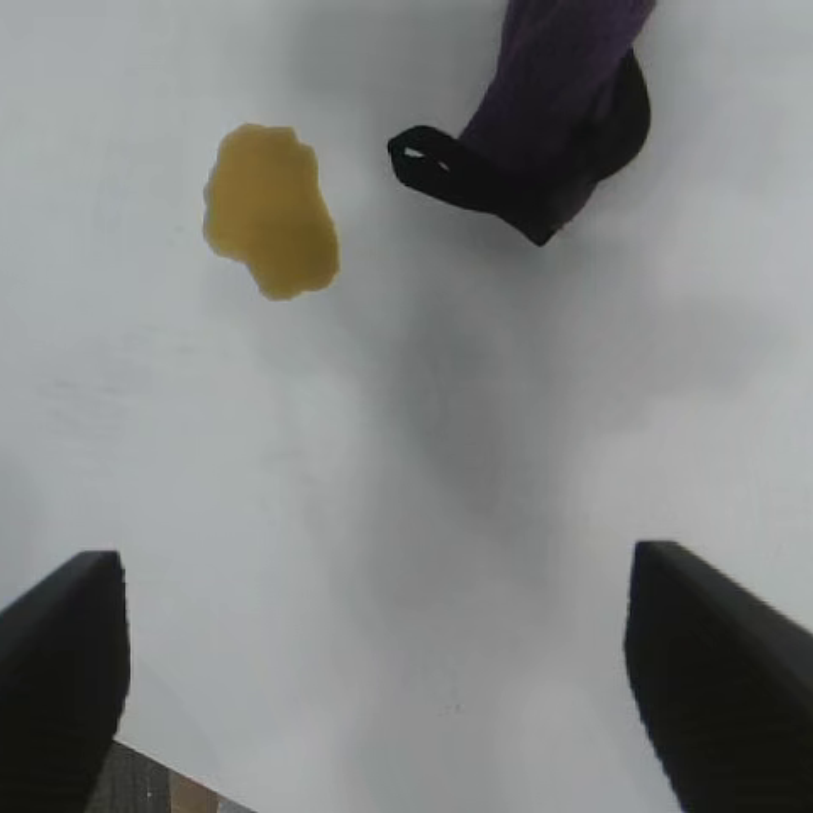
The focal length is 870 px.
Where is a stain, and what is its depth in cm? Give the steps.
Location: (266, 212)
Edges: (242, 127), (288, 299)
Apparent span = √((288 − 242)² + (299 − 127)²) = 178 px
Real span ≈ 7.1 cm
Distance from the camera = focal length × real span ÷ apparent span = 870 × 7.1 ÷ 178 = 34.7 cm
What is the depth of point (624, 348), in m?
0.284
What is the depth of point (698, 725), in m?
0.100
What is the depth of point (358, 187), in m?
0.327
